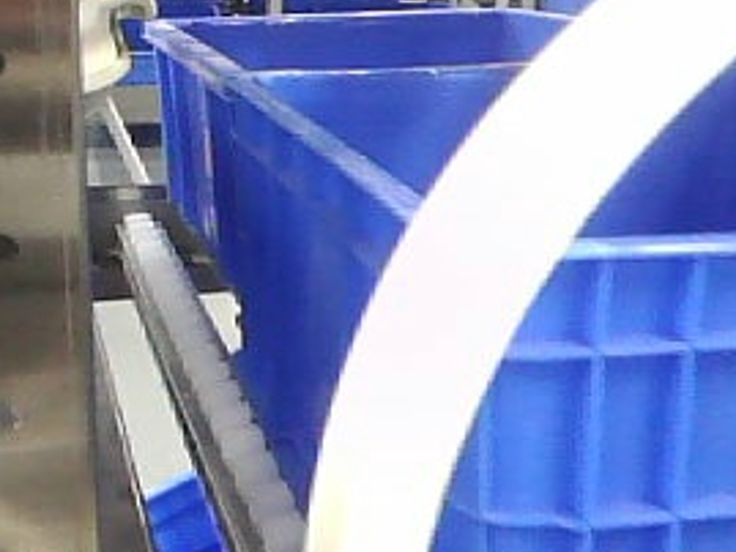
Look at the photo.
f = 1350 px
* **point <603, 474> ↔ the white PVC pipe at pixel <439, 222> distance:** 10.3 inches.
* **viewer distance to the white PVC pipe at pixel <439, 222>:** 4.4 inches.
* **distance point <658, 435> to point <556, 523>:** 1.4 inches.
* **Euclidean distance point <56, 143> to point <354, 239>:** 5.4 inches.
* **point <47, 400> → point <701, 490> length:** 7.0 inches.
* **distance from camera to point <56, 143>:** 13.0 inches.
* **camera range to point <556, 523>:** 14.1 inches.
